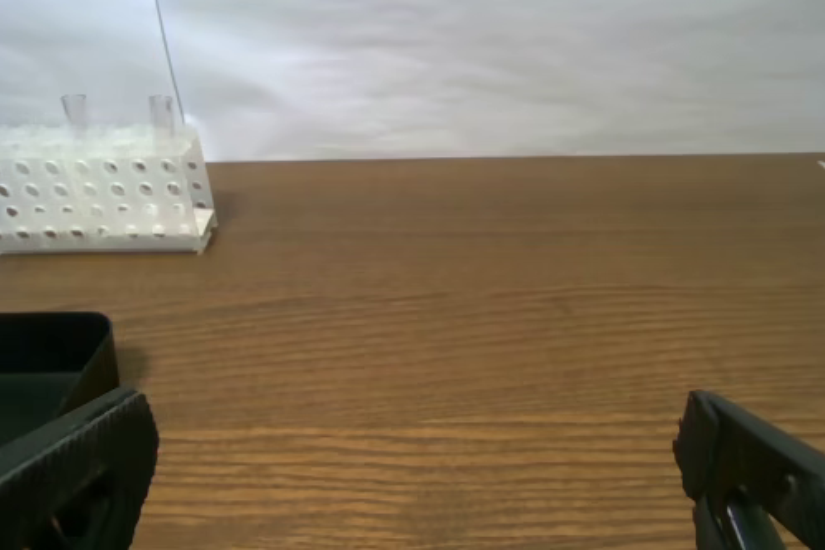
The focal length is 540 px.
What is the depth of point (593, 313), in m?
0.394
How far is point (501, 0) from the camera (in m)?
0.544
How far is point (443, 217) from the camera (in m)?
0.512
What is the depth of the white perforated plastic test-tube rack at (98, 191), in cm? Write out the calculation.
Real size ≈ 9.7 cm
Opposite edges: (78, 135), (80, 251)
Size in pixels = √((80 - 78)² + (251 - 135)²) = 116 px
Depth = focal length × real size / size in pixels = 540 × 9.7 / 116 = 45.2 cm
